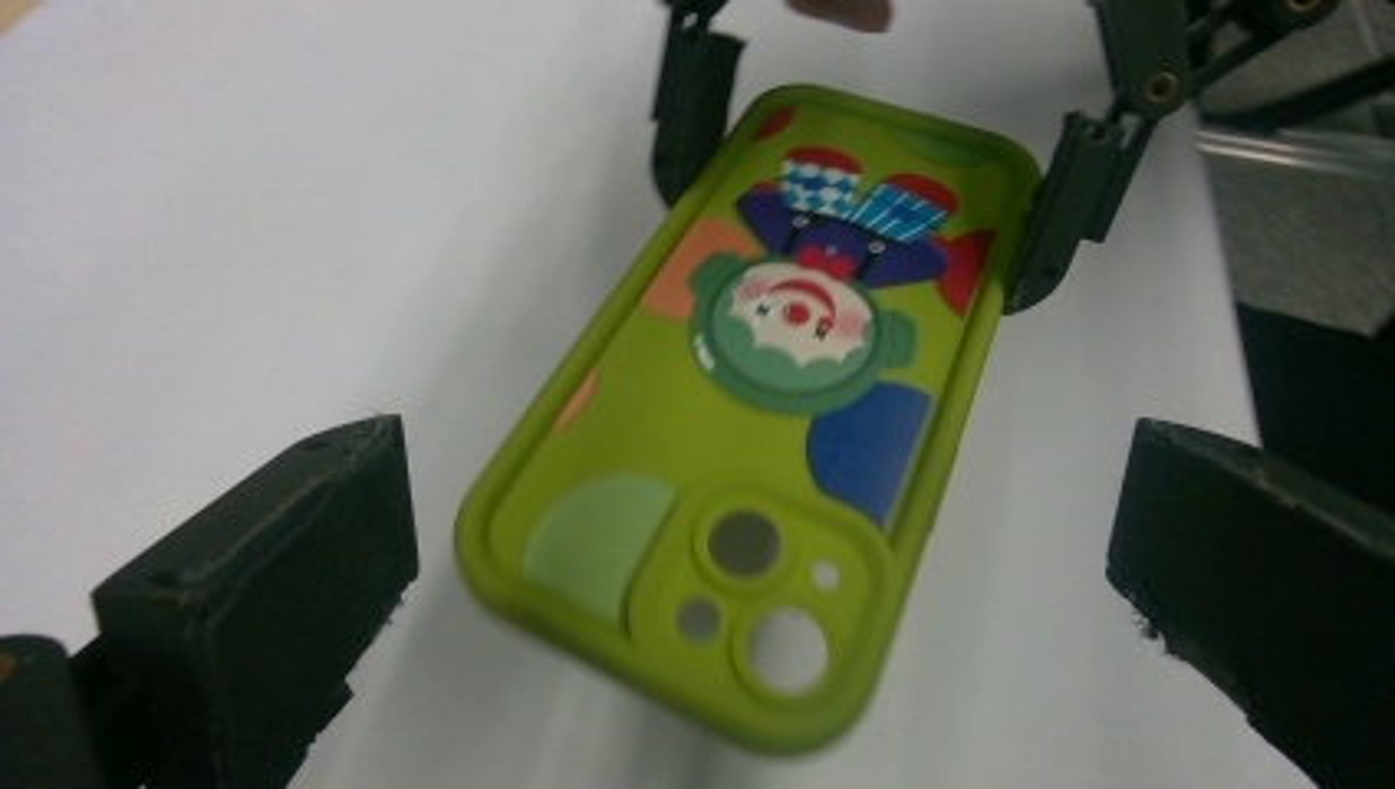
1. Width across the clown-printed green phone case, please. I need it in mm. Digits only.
76
